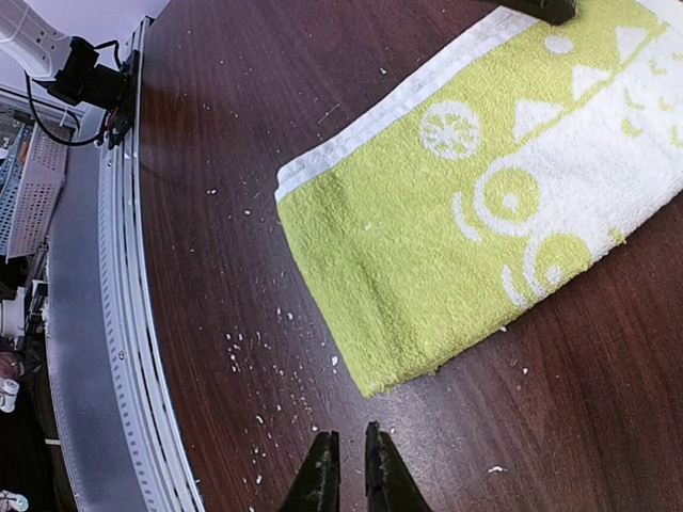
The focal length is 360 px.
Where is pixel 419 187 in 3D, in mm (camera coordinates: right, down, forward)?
(34, -31, 163)

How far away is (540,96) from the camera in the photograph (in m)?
0.135

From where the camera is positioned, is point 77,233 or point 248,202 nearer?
point 248,202

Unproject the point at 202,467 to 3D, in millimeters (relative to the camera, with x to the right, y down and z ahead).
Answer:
(-118, 174, 244)

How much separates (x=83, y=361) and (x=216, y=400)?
0.343 m

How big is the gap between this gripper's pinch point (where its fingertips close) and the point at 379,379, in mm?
66

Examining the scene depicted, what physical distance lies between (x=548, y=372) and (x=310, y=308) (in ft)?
0.426

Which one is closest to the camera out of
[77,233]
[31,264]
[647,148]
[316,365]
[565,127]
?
[647,148]

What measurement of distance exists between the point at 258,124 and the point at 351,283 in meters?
0.152

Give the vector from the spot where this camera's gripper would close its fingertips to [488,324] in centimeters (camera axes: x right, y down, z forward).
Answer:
(5.5, -2.6, 4.5)

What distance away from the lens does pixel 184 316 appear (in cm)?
27.4

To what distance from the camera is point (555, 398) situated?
127 mm

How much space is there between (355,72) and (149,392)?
12.92 inches

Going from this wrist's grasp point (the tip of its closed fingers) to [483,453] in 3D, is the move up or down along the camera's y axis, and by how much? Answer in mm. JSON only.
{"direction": "down", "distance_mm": 36}

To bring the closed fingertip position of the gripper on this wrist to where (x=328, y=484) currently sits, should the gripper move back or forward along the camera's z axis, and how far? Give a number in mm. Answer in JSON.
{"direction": "back", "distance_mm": 23}

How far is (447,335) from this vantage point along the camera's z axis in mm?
144

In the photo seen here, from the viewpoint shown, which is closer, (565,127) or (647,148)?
(647,148)

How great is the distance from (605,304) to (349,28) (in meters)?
0.229

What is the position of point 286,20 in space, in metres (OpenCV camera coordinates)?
(-0.051, -0.198, 0.261)

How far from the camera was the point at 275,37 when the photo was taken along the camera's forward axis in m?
0.264

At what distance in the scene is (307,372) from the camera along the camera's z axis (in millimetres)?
198

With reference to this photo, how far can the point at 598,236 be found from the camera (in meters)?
0.115

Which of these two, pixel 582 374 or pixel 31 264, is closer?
pixel 582 374

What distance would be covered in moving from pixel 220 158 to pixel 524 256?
0.782 ft

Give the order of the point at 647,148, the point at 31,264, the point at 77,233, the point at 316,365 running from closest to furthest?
1. the point at 647,148
2. the point at 316,365
3. the point at 77,233
4. the point at 31,264

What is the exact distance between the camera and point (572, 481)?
0.114 m

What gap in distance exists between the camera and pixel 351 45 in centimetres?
21.5
